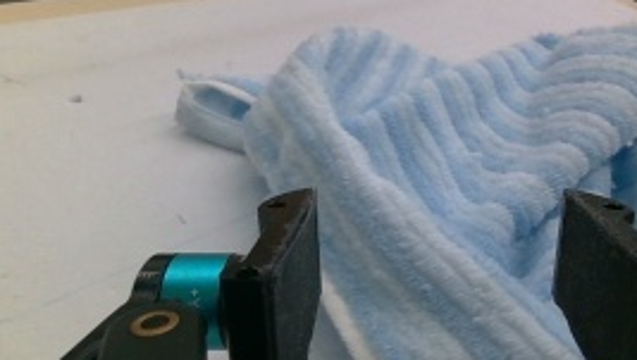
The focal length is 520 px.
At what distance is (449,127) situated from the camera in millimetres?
208

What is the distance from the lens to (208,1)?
0.38 meters

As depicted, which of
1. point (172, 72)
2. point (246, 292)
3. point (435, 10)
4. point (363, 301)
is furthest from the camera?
point (435, 10)

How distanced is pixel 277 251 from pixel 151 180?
0.16 metres

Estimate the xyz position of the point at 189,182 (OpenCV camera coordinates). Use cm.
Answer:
(-5.3, 0.1, 22.7)

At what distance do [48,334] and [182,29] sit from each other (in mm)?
225

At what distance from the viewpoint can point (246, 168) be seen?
238 millimetres

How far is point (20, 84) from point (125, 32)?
77mm

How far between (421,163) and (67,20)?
0.812 feet

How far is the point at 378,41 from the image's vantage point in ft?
0.80

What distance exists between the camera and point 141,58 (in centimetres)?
30.6

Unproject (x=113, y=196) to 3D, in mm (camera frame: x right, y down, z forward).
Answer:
(-80, 7, 216)

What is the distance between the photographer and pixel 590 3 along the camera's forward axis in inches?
20.81

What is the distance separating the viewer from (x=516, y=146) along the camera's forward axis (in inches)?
8.08

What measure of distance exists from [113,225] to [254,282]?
14.8cm

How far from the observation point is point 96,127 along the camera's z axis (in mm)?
251

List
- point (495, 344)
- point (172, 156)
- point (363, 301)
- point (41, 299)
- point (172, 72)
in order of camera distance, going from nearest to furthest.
point (495, 344), point (363, 301), point (41, 299), point (172, 156), point (172, 72)

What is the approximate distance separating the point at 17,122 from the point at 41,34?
0.09m

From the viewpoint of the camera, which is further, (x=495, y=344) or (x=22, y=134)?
(x=22, y=134)

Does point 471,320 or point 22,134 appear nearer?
point 471,320

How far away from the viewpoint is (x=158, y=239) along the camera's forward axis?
0.20 m

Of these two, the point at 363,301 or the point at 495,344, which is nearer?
the point at 495,344

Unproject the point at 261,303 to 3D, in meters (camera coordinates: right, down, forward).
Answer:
(-0.008, 0.017, 0.071)
